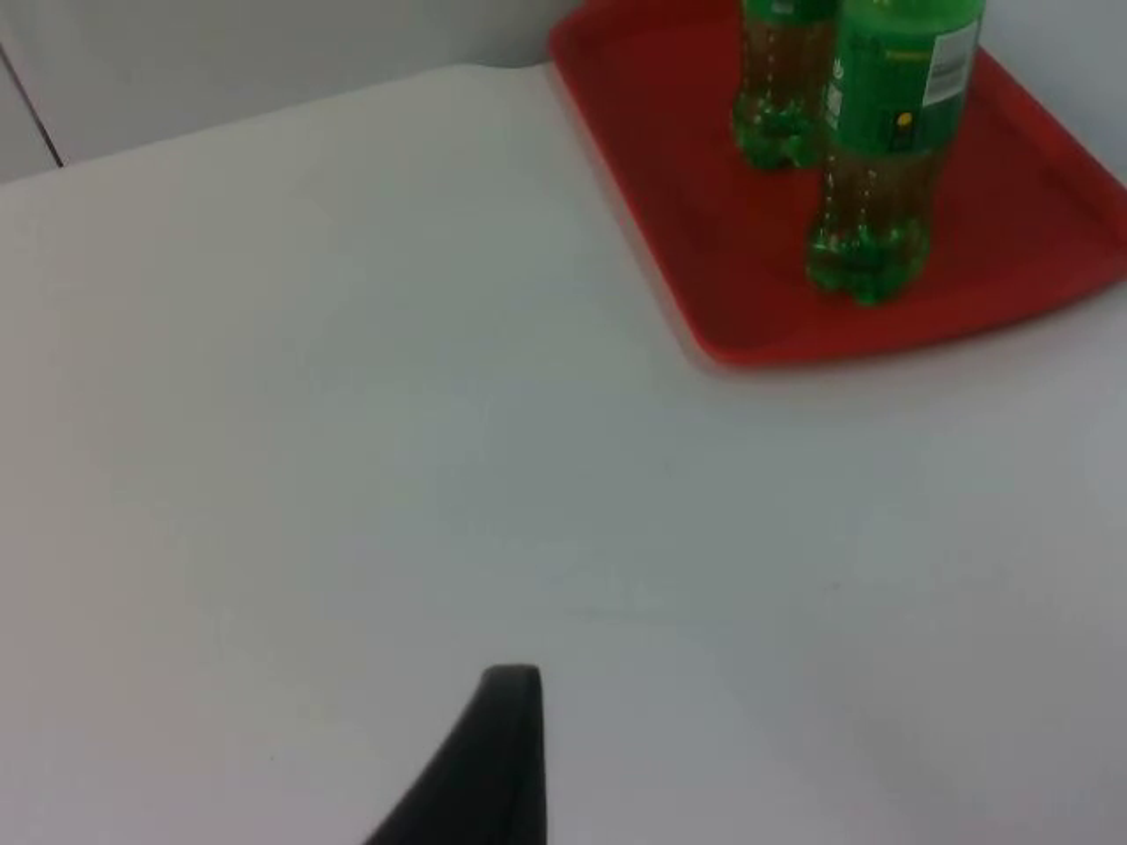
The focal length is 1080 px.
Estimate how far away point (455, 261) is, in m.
0.617
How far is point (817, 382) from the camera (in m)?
0.538
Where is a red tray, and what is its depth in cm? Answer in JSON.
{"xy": [1031, 215], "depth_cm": 60.4}
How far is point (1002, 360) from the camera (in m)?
0.540
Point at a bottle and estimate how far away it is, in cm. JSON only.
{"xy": [906, 51], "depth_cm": 45.5}
